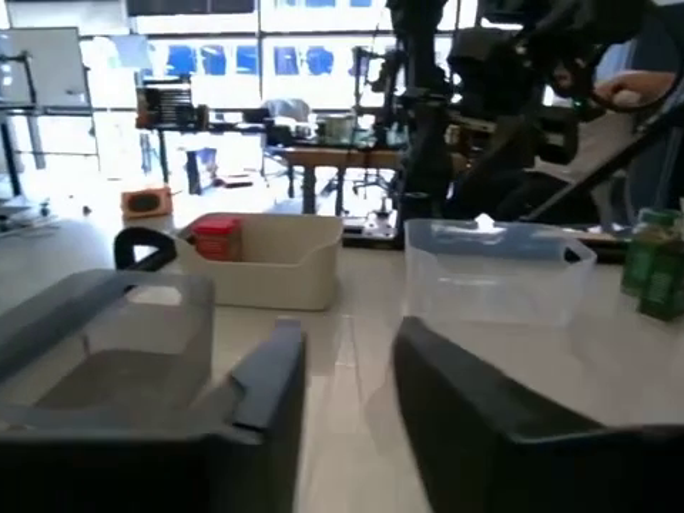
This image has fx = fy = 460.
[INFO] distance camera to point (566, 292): 52.5 centimeters
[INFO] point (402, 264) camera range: 70.8 centimeters
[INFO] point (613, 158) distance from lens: 72.8 centimeters
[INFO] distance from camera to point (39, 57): 298.7 centimeters
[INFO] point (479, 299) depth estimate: 53.4 centimeters
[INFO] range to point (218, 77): 343.2 centimeters
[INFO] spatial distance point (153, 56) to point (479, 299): 359.5 centimeters
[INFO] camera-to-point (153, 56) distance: 336.5 centimeters
